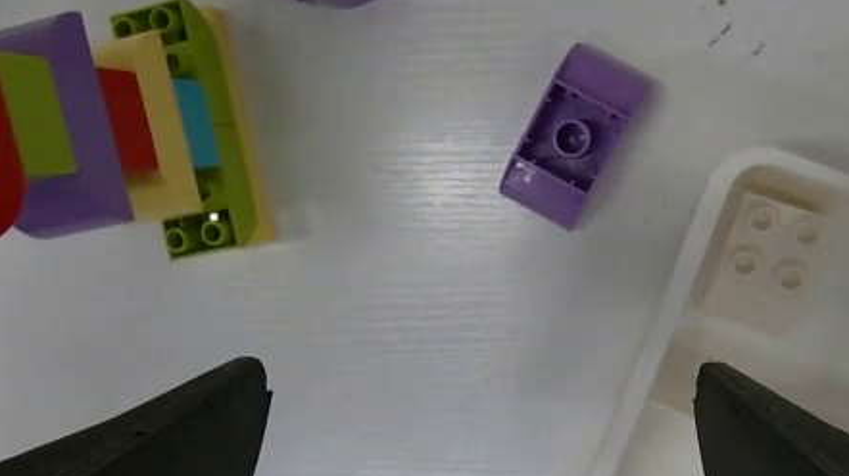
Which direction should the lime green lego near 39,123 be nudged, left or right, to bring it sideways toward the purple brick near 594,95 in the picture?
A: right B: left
A
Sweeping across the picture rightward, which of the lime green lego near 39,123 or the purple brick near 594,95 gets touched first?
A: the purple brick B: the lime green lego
B
